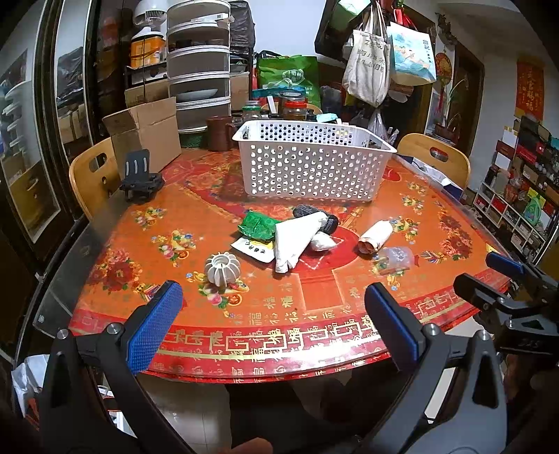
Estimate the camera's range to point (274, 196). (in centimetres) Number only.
40.8

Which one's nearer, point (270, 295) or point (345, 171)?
point (270, 295)

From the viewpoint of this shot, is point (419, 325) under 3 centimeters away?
Nope

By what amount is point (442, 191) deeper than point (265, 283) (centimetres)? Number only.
23.2

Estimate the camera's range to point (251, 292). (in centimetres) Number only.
24.9

